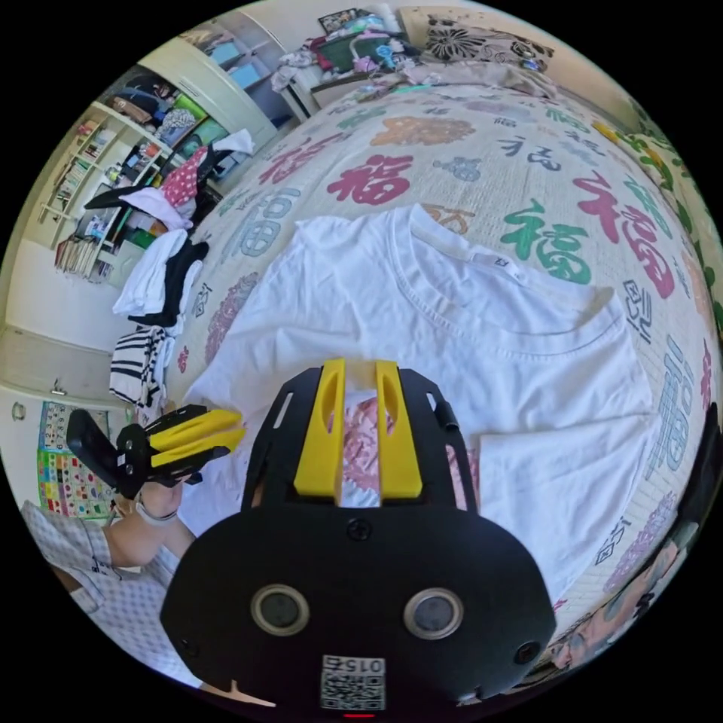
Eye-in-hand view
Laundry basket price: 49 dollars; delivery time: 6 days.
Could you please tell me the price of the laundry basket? 49 dollars
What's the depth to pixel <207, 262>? 11.2 inches.
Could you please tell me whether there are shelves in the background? Yes, there are shelves filled with items in the background.
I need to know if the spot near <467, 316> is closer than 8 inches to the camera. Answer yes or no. Yes.
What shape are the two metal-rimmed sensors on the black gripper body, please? Round, like circles
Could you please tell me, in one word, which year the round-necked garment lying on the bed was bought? Unknown
